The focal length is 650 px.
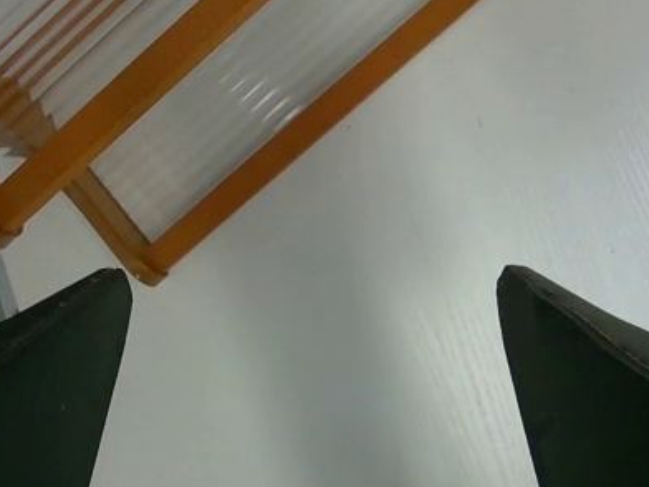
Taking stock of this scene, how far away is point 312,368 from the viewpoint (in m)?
0.440

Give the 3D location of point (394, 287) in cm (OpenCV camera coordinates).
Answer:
(4.6, 2.8, 43.1)

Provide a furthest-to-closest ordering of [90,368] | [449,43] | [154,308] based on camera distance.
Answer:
[154,308], [449,43], [90,368]

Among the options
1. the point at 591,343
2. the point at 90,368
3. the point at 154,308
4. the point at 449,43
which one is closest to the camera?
the point at 591,343

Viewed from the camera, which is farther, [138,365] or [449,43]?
[138,365]

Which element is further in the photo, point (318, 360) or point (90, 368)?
point (318, 360)

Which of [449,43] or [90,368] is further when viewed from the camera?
[449,43]

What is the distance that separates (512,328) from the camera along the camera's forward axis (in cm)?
14.1

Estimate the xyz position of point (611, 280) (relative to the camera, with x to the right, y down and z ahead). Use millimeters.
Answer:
(182, 23, 416)

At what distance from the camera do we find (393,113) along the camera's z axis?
426 millimetres

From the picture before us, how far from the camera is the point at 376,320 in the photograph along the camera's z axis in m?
0.434

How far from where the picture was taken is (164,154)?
443 millimetres

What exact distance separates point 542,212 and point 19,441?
1.230 ft

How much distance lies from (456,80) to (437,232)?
101 mm

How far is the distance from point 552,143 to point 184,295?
0.868 feet

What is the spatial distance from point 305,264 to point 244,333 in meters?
0.064

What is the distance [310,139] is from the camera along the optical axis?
0.419 metres

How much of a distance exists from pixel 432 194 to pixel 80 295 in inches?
12.91

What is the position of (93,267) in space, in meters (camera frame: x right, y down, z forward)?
(-0.163, 0.017, 0.454)

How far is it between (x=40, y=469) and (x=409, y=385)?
0.349 metres

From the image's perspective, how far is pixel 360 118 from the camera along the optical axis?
1.406 feet

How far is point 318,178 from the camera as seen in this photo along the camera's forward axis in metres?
0.434

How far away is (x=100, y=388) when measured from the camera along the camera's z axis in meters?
0.132
